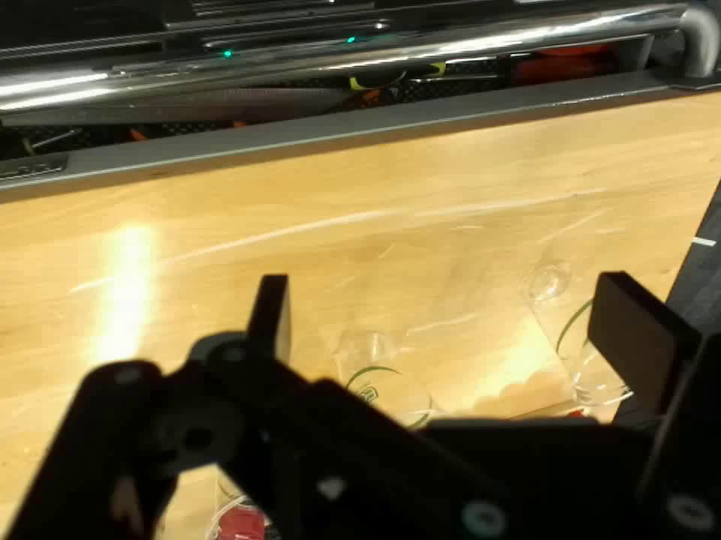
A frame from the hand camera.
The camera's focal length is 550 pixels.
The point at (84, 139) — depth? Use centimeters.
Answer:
36.3 centimeters
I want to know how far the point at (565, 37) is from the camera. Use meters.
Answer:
0.399 meters
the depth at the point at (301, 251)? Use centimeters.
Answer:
40.4 centimeters
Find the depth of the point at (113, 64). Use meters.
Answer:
0.329 meters
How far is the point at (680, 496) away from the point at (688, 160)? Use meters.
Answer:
0.459 meters
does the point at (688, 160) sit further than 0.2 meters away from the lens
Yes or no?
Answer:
yes
